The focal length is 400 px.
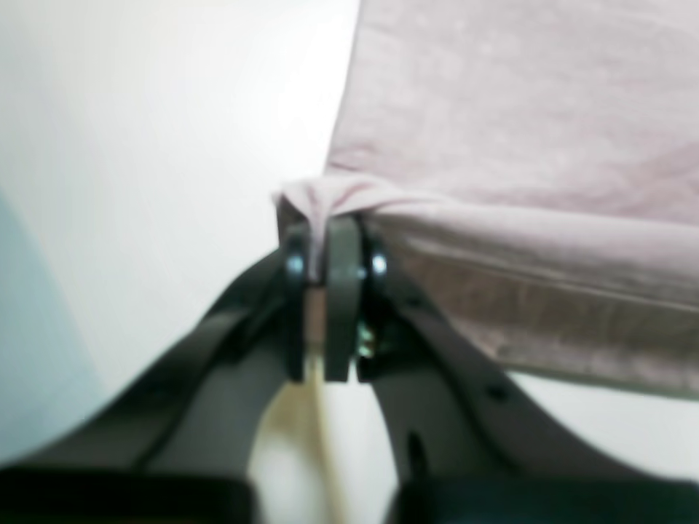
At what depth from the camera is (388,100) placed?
192 mm

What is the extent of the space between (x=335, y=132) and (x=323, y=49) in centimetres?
4.2

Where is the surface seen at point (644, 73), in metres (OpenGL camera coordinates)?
(0.136, 0.087, -0.190)

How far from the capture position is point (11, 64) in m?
0.20

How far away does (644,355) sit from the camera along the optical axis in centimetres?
17.7

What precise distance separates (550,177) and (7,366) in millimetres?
279

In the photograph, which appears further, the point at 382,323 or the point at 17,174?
the point at 17,174

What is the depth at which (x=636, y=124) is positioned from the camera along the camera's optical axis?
7.45 inches

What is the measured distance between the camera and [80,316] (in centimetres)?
18.7

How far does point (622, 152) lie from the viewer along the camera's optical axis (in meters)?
0.19

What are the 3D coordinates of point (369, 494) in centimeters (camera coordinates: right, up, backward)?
(0.9, -10.8, -18.3)

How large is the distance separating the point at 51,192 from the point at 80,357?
85mm

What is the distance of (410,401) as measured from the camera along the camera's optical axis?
0.08 m

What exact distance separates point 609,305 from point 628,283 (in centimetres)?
1.1

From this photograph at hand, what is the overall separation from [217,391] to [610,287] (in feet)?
0.53

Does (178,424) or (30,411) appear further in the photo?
(30,411)

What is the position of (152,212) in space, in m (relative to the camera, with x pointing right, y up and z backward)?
(-0.097, 0.024, -0.190)

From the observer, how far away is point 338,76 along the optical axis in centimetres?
19.3

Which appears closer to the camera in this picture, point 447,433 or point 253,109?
point 447,433

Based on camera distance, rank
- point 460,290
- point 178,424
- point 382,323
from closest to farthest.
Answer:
1. point 178,424
2. point 382,323
3. point 460,290

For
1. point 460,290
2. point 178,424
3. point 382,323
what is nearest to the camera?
point 178,424

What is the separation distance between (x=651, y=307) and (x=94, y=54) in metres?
0.29

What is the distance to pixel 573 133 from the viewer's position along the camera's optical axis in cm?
18.9
